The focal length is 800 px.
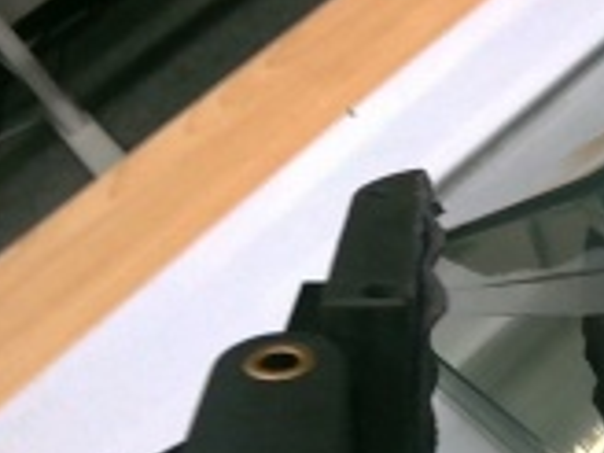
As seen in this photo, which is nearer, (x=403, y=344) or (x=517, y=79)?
(x=403, y=344)

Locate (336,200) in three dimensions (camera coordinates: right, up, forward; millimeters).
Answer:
(13, 8, 269)

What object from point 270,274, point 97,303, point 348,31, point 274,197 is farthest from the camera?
point 348,31

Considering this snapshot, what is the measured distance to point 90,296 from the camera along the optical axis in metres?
0.32

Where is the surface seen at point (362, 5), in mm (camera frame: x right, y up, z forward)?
(30, 103, 379)

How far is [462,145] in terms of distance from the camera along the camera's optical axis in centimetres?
26.3

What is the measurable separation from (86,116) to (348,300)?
64.11 inches

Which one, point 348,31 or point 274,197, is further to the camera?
point 348,31

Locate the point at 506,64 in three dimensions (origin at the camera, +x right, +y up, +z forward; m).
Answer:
(0.073, 0.058, 0.280)

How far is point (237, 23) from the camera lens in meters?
1.73

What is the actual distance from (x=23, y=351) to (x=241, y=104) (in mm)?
134

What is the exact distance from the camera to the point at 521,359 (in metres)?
0.20

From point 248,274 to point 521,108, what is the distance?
0.344 ft

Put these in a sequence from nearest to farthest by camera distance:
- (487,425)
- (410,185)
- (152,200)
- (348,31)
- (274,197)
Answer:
(410,185)
(487,425)
(274,197)
(152,200)
(348,31)

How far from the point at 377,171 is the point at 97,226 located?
13.1 centimetres

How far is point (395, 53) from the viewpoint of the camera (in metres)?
0.35

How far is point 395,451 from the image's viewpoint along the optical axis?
0.268ft

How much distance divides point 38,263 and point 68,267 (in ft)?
0.05

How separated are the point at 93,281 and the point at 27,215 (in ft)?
4.26

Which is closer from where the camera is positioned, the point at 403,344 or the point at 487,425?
the point at 403,344

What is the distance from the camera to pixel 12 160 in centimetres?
169.7

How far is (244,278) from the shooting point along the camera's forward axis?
26.4 cm

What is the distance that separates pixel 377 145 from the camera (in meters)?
0.28
